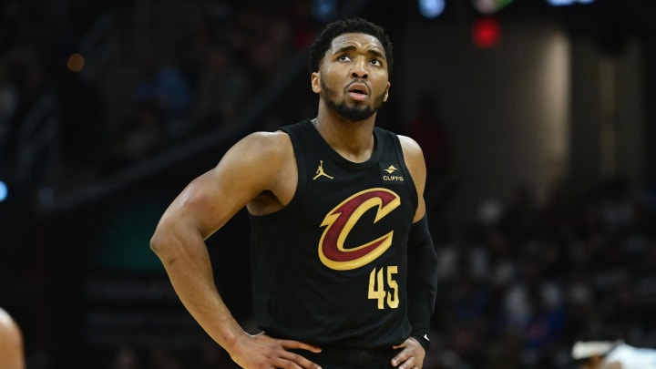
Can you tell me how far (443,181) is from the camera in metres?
31.9

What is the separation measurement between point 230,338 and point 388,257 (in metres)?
0.90

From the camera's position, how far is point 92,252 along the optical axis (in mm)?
28922

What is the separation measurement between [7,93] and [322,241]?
2179 centimetres

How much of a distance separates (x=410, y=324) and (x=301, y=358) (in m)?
1.05

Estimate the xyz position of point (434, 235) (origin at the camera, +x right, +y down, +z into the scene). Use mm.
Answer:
(1335, 642, 31734)

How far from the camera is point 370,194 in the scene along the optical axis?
9883mm

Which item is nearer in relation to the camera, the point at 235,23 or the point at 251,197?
the point at 251,197

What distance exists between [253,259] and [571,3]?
59.5 feet

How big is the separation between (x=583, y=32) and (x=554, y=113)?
132 inches

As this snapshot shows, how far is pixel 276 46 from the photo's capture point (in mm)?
30297

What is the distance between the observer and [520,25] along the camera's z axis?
33.4m

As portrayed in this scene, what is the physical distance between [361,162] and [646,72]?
77.1 ft

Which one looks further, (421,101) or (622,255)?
(421,101)

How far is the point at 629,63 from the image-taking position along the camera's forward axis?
3366 centimetres

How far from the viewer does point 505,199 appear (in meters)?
33.3

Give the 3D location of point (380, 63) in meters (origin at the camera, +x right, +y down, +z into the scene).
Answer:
(0.21, -0.48, 10.05)

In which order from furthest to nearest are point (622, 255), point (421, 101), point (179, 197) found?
point (421, 101)
point (622, 255)
point (179, 197)

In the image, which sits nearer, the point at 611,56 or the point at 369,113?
the point at 369,113

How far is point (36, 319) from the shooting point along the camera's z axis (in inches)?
1143

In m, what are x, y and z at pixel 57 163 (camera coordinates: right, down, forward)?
(-3.15, -0.24, 29.39)

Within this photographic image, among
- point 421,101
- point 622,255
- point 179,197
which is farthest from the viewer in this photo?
point 421,101

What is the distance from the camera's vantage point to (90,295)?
2878cm
